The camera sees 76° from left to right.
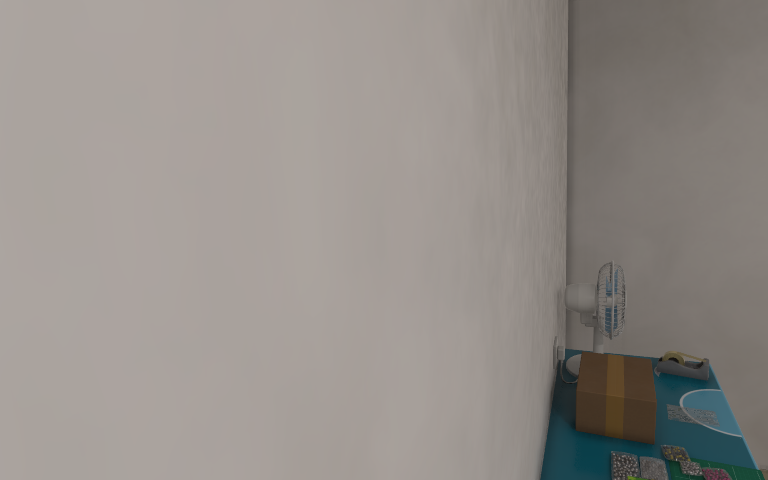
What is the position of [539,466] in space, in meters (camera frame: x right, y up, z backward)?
(0.395, -0.576, -1.250)

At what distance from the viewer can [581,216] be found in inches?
86.40

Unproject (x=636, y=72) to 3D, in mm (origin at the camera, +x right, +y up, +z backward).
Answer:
(1022, 678, -1990)

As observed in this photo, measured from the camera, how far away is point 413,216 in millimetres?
345

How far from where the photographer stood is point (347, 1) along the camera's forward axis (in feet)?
0.81

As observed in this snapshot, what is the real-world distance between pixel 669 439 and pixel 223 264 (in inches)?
60.69

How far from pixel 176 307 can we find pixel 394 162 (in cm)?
18.8

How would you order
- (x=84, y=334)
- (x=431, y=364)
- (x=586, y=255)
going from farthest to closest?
1. (x=586, y=255)
2. (x=431, y=364)
3. (x=84, y=334)

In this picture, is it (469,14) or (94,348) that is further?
(469,14)

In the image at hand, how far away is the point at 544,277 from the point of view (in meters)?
1.28

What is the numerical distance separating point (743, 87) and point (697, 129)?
0.20 metres

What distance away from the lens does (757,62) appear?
183.3 cm

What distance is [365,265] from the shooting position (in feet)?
0.90

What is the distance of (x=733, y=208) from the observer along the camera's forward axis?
1.97m

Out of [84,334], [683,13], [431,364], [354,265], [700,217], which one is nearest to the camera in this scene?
[84,334]

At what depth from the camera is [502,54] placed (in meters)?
0.65

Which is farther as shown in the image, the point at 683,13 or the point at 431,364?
the point at 683,13

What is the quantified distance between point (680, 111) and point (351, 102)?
2133 mm

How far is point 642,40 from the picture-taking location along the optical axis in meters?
1.96

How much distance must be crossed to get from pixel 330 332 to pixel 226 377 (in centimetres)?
7.3

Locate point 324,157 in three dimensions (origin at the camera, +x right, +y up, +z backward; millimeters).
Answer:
(-28, 39, -230)

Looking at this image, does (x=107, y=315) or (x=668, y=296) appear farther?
(x=668, y=296)

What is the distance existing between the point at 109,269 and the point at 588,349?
97.32 inches
